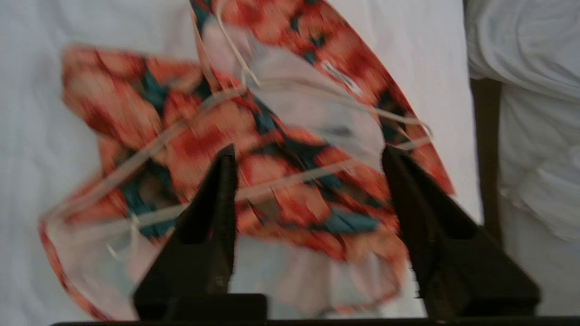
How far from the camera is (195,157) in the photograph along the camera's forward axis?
0.811 feet

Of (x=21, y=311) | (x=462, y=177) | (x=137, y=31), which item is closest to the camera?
(x=21, y=311)

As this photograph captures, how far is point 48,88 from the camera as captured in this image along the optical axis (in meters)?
0.286

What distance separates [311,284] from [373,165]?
0.478 feet

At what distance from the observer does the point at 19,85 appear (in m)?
0.279

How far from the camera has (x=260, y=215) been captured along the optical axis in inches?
11.03

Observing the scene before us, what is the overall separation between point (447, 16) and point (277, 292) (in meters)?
0.494

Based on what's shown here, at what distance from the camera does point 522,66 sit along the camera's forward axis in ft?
2.588

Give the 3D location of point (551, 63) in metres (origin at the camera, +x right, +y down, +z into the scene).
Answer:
(0.654, -0.253, 0.732)

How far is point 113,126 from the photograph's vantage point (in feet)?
0.862

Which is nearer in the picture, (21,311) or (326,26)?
(21,311)

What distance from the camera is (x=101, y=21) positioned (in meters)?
0.313

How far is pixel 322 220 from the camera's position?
29.8 centimetres

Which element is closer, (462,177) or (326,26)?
(326,26)

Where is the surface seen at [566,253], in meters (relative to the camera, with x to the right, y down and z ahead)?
(0.641, 0.211, 0.678)

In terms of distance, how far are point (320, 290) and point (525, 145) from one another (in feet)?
2.674

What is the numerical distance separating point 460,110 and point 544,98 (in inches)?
20.87

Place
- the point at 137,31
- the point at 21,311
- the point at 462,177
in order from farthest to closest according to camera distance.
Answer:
1. the point at 462,177
2. the point at 137,31
3. the point at 21,311

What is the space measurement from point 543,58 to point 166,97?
36.37 inches

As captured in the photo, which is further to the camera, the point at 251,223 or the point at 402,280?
the point at 402,280

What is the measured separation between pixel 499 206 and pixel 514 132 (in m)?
0.226

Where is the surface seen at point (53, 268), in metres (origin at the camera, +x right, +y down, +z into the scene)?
(-0.207, 0.091, 0.249)

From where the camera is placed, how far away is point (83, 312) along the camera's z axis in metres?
0.259
